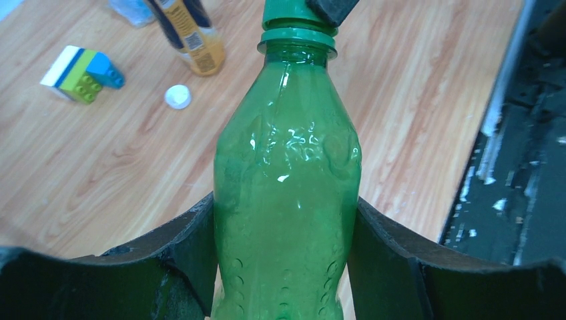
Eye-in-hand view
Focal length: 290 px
Width-wise, the cap seen at <177, 95> comes in at 3.1cm.
Depth comparison of the bottle seen at <288, 158> and the cap seen at <177, 95>: the farther is the cap.
The actual distance between the cap seen at <177, 95> and the bottle seen at <288, 158> is close to 31.4cm.
